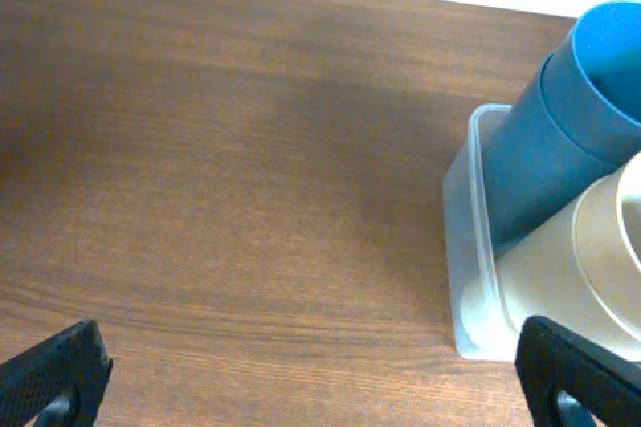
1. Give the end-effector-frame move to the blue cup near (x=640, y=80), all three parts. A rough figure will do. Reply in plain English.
The displacement from the fingertips to the blue cup near (x=640, y=80) in the end-effector frame is 201mm right, 17mm up and 197mm forward.
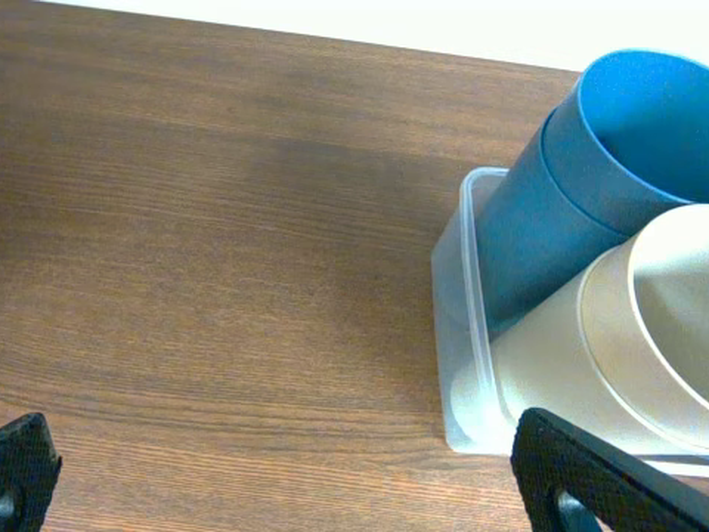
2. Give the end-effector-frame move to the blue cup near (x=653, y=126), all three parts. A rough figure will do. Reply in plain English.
The displacement from the fingertips to the blue cup near (x=653, y=126) in the end-effector frame is 197mm right, 28mm up and 193mm forward.
